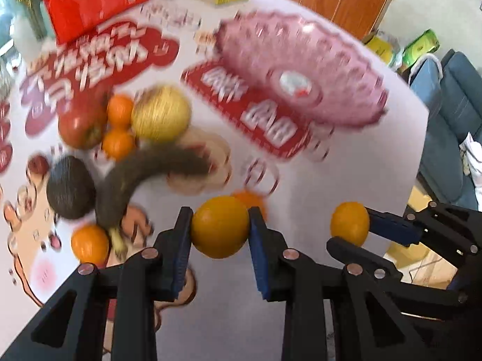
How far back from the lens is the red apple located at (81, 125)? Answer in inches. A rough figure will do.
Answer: Close to 8 inches.
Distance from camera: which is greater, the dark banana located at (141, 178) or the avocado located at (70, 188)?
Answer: That's the dark banana.
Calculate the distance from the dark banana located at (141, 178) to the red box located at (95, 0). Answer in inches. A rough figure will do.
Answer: Just about 18 inches.
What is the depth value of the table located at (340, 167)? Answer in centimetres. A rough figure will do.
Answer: Depth: 25 centimetres.
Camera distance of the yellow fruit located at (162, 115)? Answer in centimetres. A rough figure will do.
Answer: Maybe 21 centimetres.
